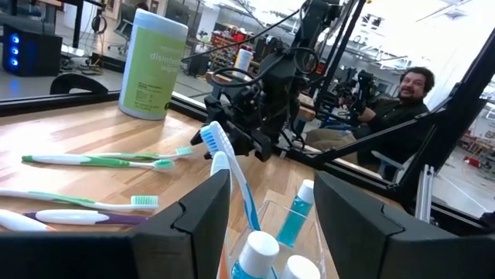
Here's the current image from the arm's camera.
Q1. Suppose the frame gets spun around a half turn. Would the white-capped blue bottle seen at (x=303, y=201) then be to the right or left of the toothbrush seen at (x=59, y=216)?
A1. left

Q2. Copying the photo's arrangement of the white-capped blue bottle seen at (x=303, y=201) and the toothbrush seen at (x=59, y=216) onto a shelf, which side would the toothbrush seen at (x=59, y=216) occupy, left or right?
A2. left

